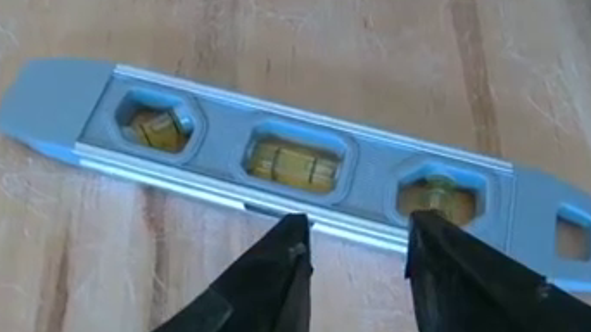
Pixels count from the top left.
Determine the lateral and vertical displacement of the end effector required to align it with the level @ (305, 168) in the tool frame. Move the gripper 0.011 m left and 0.023 m down.
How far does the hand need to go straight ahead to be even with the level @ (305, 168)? 0.093 m forward.
